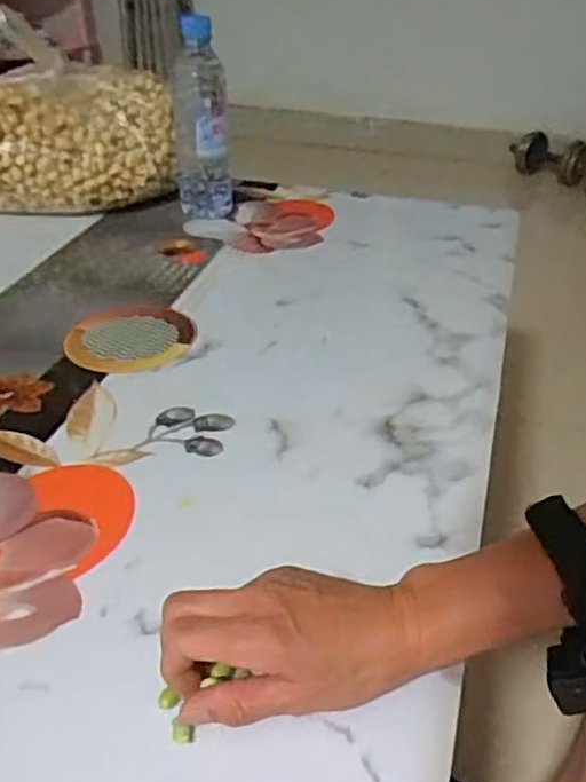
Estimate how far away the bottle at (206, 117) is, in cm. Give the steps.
Opposite edges: (191, 11), (207, 221)
True size ≈ 24.3 cm
Size in pixels = √((207 − 191)² + (221 − 11)²) = 211 px
Focal length ≈ 790 px
Distance from the camera = focal length × true size ÷ size in pixels = 790 × 24.3 ÷ 211 = 91.0 cm
